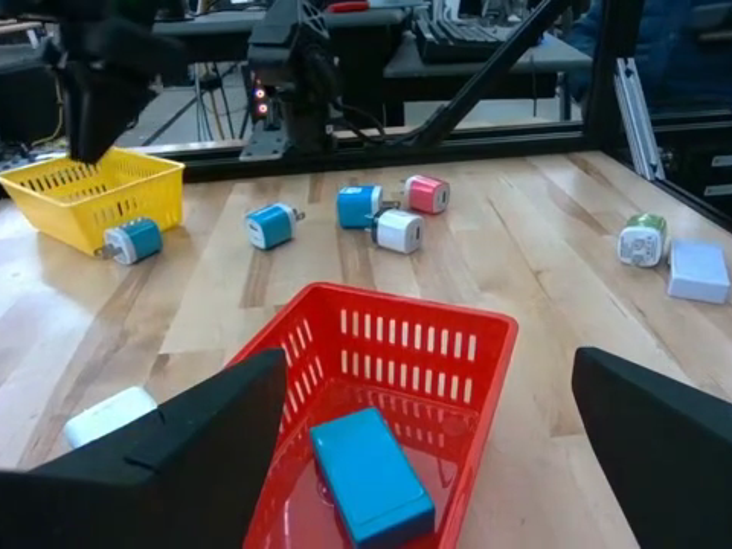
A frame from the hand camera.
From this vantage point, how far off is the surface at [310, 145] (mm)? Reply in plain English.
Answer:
From the viewpoint of this photo, the surface at [310, 145] is 594mm away.
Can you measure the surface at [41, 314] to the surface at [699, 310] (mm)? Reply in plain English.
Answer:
Measured in 3D, the distance from the surface at [41, 314] to the surface at [699, 310] is 463mm.
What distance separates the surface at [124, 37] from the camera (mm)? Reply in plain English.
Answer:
The camera is separated from the surface at [124, 37] by 340mm.
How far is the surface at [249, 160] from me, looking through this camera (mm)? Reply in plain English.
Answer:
From the viewpoint of this photo, the surface at [249, 160] is 591mm away.
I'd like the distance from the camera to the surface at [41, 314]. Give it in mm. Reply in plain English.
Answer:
Judging by eye, the surface at [41, 314] is 369mm from the camera.
